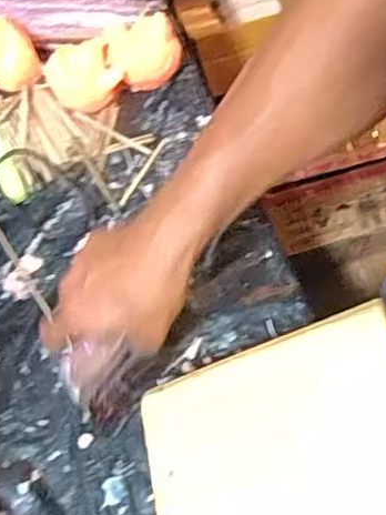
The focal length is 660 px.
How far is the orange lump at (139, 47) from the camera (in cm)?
68.1
